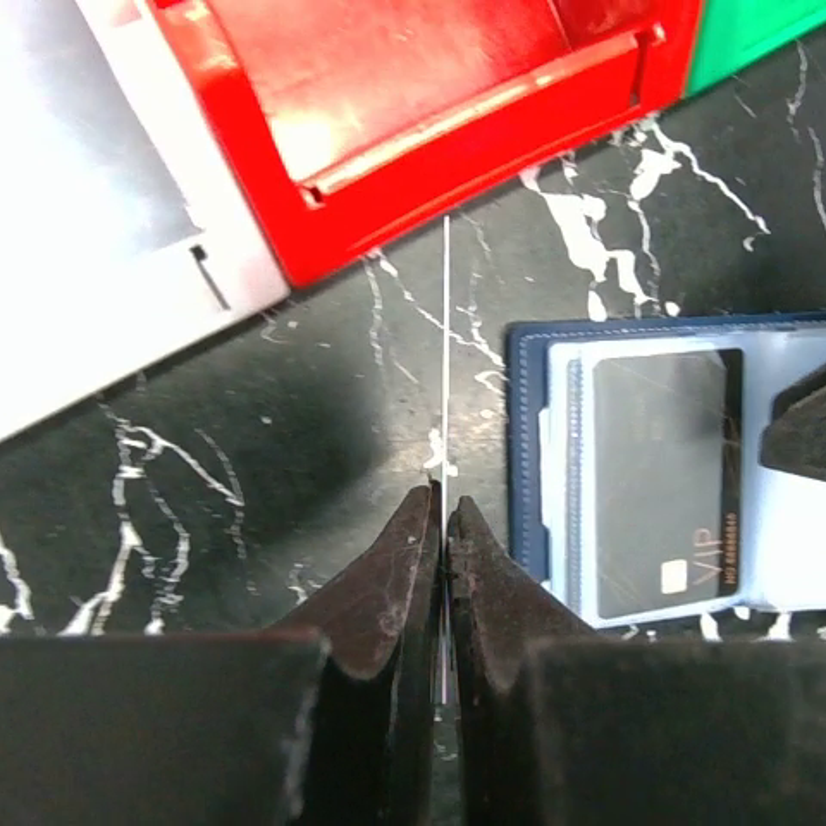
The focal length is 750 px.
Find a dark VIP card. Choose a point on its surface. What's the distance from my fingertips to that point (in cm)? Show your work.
Where the fingertips would meet: at (442, 509), depth ≈ 14.9 cm
Dark VIP card: at (668, 396), depth ≈ 23.6 cm
Forward = object depth − fingertip depth = 23.6 − 14.9 = 8.7 cm
Right of the fingertips ≈ 7.0 cm
Down from the fingertips ≈ -2.5 cm
Straight-line distance = √(forward² + right² + down²) = √(8.7² + 7.0² + (-2.5)²) = 11.4 cm
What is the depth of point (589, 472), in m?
0.233
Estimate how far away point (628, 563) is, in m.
0.241
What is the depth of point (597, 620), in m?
0.242
